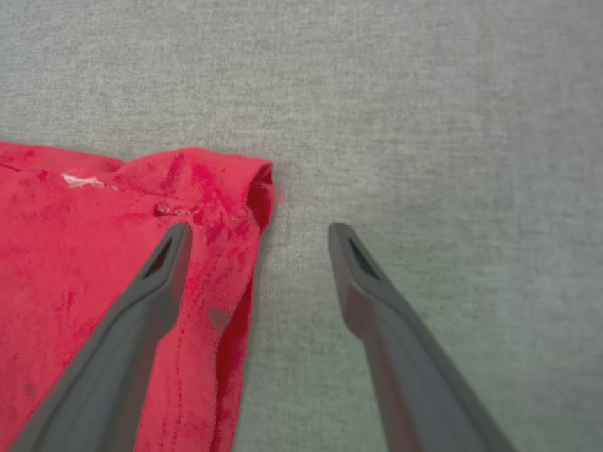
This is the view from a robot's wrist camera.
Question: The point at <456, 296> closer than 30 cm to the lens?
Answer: Yes.

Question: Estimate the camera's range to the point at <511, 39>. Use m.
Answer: The point at <511, 39> appears at a camera distance of 0.134 m.

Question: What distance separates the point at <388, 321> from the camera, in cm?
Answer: In camera coordinates, the point at <388, 321> has a depth of 7.8 cm.

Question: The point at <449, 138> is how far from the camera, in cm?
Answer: Seen from the camera, the point at <449, 138> lies at a depth of 12.8 cm.

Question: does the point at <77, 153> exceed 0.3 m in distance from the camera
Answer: No.

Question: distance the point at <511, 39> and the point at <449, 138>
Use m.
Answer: The 3D distance between the point at <511, 39> and the point at <449, 138> comes to 0.047 m.

